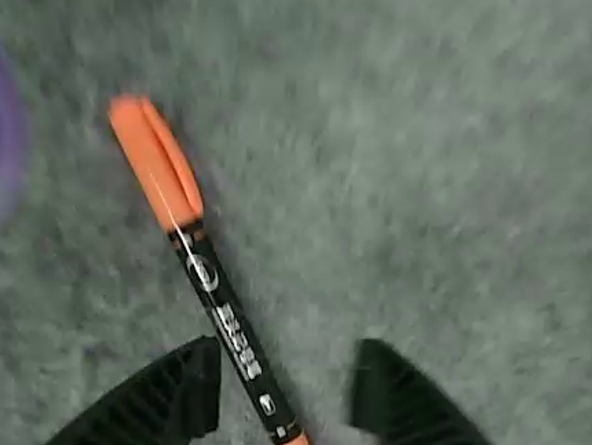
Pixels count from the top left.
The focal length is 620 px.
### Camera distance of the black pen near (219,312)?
181 millimeters, roughly.

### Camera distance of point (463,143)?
195 millimeters, roughly.

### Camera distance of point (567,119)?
197 millimeters, roughly.

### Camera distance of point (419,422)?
103 millimeters, roughly.

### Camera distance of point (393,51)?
195 millimeters, roughly.

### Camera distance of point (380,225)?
193 millimeters, roughly.

